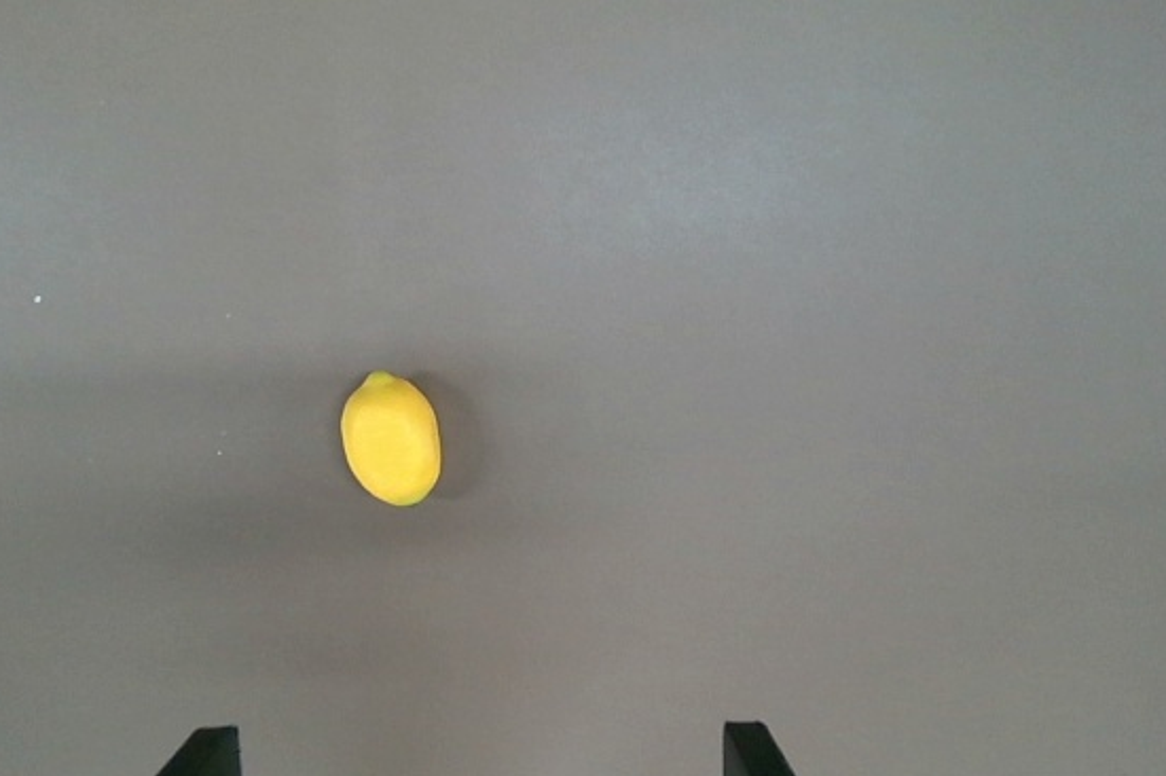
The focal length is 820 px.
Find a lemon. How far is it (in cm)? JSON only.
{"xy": [392, 447], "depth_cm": 52.4}
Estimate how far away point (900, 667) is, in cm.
61.3
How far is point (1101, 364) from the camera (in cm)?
56.1
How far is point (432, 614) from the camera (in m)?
0.611
